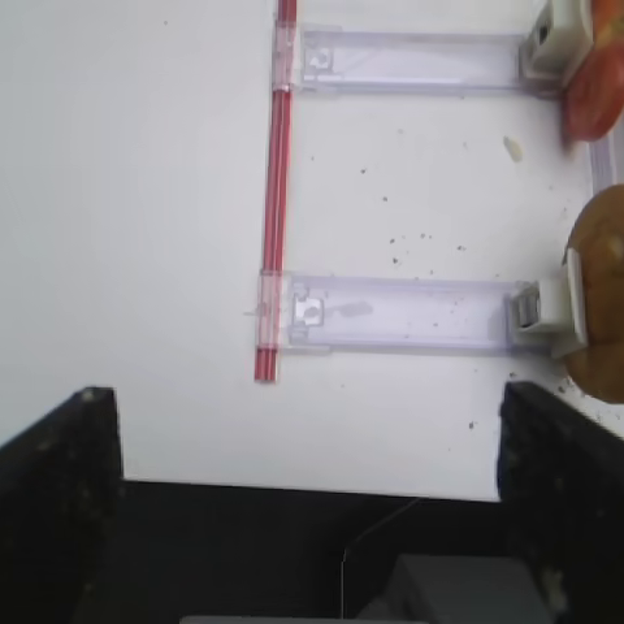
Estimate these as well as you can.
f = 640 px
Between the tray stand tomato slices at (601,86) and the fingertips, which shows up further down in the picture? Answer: The fingertips
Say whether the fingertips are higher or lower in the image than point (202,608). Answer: Higher
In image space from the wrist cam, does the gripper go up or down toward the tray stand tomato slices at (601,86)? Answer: Up
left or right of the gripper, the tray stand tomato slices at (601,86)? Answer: Right
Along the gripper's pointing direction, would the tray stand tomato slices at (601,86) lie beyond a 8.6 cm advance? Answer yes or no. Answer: Yes
